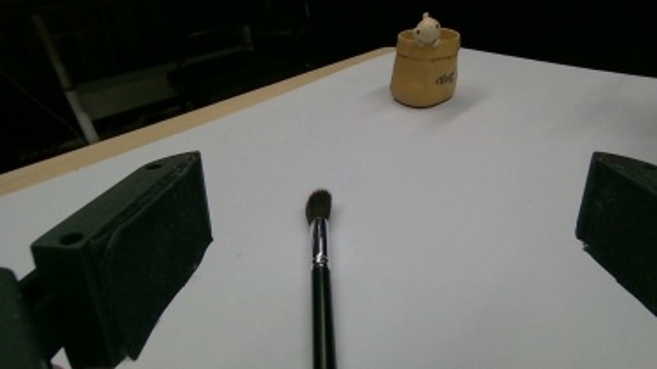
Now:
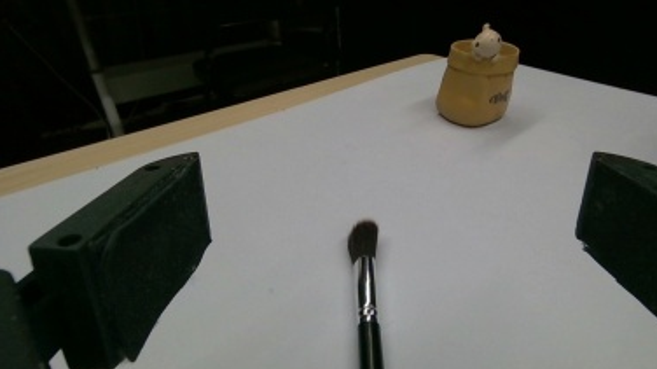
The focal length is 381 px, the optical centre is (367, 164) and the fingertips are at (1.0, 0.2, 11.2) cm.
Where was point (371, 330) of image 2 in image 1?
[322, 274]
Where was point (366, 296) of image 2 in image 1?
[319, 248]
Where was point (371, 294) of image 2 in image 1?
[323, 247]
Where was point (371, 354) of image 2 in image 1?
[322, 294]
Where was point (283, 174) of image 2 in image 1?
[251, 160]
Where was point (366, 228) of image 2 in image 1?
[319, 195]
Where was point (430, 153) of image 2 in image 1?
[384, 133]
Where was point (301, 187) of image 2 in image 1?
[266, 171]
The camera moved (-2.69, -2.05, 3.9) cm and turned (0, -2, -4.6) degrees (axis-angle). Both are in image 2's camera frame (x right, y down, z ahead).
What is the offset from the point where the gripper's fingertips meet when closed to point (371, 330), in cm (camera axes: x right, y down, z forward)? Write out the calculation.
Same point in image 1: (322, 274)
Lens distortion: small
With the camera's turn undone = (322, 274) rotated by (0, 2, 4.6) degrees = (327, 270)
Disparity in y = 270 - 330 = -60 px
Pixels from centre = 270 - 164 = 106 px
Depth = (focal length * move down - pixels from centre * move ahead) / disparity = (381 * (-2.05) - 106 * 3.9) / (-60) = (-781.05 - 413.4) / (-60) = -1194.45 / (-60) = 19.9 cm
Right of the camera = (x - centre x) * depth / focal length = (371 - 367) * 19.9 / 381 = 0.2 cm
Down from the camera = (y - centre y) * depth / focal length = (330 - 164) * 19.9 / 381 = 8.7 cm
From the fingertips = (right, down, depth) - fingertips = (0.2, 8.7, 19.9) - (1.0, 0.2, 11.2) = (-0.8, 8.5, 8.7) cm
Would the fingertips close on that exact spot? no
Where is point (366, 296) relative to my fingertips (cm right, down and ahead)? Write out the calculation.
Same point in image 1: (319, 248)
Lens distortion: small
With the camera's turn undone = (319, 248) rotated by (0, 2, 4.6) degrees = (326, 244)
Disparity in y = 244 - 296 = -52 px
Pixels from centre = 244 - 164 = 80 px
Depth = (focal length * move down - pixels from centre * move ahead) / disparity = (381 * (-2.05) - 80 * 3.9) / (-52) = (-781.05 - 312) / (-52) = -1093.05 / (-52) = 21.0 cm
Right of the camera = (x - centre x) * depth / focal length = (366 - 367) * 21.0 / 381 = -0.1 cm
Down from the camera = (y - centre y) * depth / focal length = (296 - 164) * 21.0 / 381 = 7.3 cm
From the fingertips = (right, down, depth) - fingertips = (-0.1, 7.3, 21.0) - (1.0, 0.2, 11.2) = (-1.1, 7.1, 9.8) cm
Would the fingertips close on that exact spot? no
